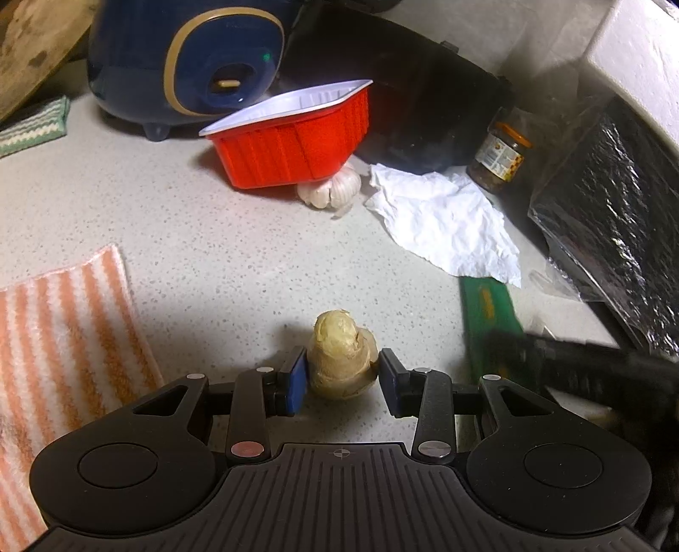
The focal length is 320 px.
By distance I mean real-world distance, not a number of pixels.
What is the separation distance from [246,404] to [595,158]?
462mm

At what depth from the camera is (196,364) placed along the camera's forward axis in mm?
148

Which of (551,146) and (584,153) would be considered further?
(551,146)

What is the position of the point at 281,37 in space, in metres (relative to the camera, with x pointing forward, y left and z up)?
(0.224, 0.053, 0.221)

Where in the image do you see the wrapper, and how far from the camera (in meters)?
(488, 314), 0.237 meters

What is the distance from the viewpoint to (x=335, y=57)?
30.7cm

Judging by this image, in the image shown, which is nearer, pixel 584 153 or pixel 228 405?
pixel 228 405

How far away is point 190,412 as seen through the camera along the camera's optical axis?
7.0 cm

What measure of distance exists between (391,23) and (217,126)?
0.22 metres

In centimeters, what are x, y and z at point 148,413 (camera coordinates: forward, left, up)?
(7.1, 5.3, -3.7)

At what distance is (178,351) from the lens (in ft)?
0.48

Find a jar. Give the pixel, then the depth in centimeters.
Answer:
[500, 153], 42.6 centimeters

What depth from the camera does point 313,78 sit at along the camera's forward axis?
13.32 inches

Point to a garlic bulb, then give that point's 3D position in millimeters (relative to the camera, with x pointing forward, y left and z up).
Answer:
(329, 189), at (244, 9, 72)

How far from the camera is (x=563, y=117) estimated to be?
0.43 m

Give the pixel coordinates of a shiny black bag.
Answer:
[615,212]

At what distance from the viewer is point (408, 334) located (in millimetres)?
215

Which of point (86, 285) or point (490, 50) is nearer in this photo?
point (86, 285)

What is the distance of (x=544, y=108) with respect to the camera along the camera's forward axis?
1.454 ft

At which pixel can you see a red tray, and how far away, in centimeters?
[297,140], 19.2 centimeters

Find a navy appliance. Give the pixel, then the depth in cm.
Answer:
[186,64], 18.3 cm

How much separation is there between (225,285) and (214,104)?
16.9cm

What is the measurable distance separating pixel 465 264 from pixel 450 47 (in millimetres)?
235
